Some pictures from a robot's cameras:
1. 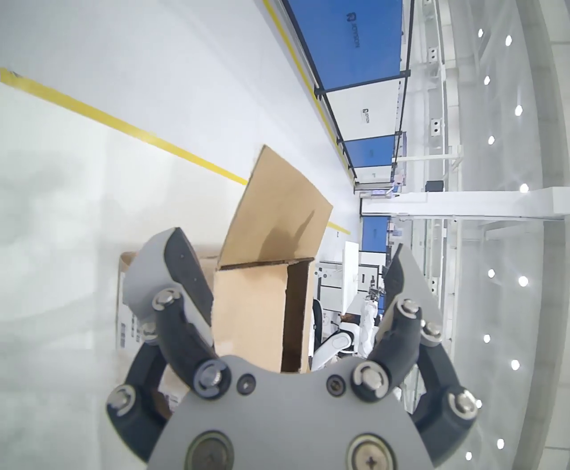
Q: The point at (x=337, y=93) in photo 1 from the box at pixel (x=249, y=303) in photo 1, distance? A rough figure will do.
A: around 322 cm
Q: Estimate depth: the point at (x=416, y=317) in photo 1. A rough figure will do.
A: around 8 cm
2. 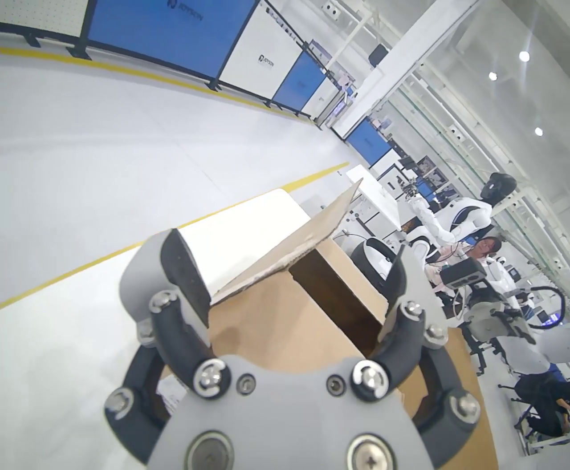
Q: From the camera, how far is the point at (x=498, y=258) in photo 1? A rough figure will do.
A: around 463 cm
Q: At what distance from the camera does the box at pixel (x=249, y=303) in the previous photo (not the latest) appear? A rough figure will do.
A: around 24 cm
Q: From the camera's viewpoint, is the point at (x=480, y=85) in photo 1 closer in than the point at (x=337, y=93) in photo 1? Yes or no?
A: no
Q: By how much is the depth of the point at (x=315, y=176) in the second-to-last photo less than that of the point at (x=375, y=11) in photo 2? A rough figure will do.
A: 110 cm
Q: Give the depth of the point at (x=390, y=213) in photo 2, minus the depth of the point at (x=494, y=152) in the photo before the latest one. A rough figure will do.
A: -270 cm
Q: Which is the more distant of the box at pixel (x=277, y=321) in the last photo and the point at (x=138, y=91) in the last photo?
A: the point at (x=138, y=91) in the last photo
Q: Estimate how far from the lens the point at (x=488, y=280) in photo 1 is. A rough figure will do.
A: around 489 cm
